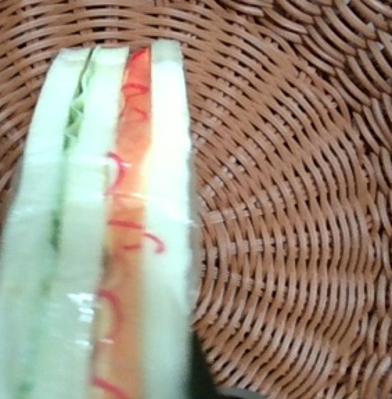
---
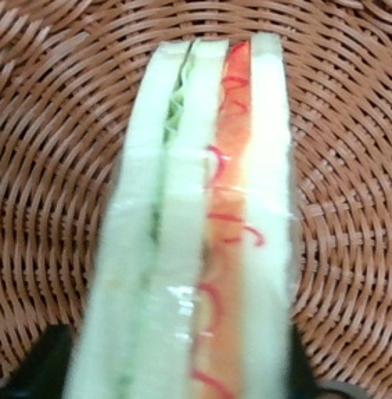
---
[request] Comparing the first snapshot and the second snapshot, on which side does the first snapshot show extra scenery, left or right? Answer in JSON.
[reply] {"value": "right"}
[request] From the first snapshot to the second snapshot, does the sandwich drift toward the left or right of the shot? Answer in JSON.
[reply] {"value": "right"}
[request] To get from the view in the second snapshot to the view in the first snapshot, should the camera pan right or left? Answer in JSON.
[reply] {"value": "right"}
